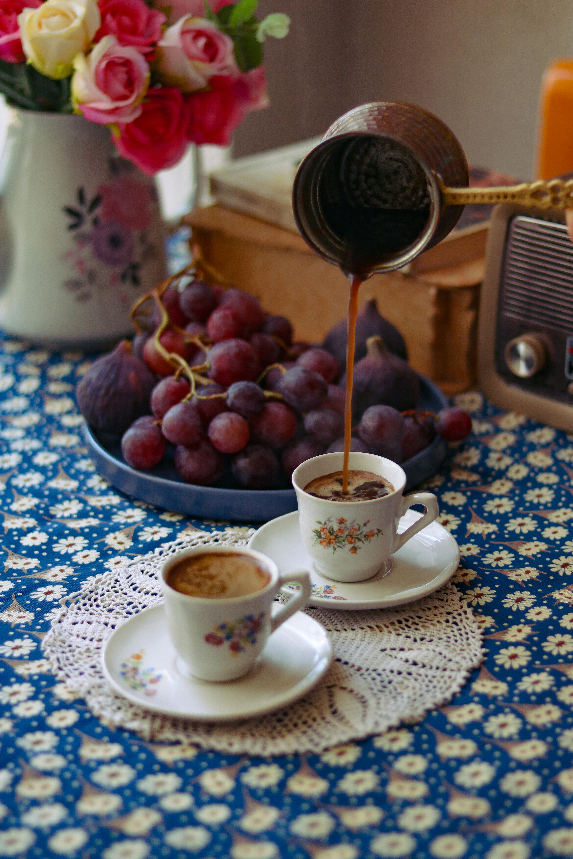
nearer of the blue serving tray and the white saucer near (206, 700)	the white saucer
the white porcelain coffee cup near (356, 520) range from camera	27.1 inches
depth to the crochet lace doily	24.6 inches
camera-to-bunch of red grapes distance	31.1 inches
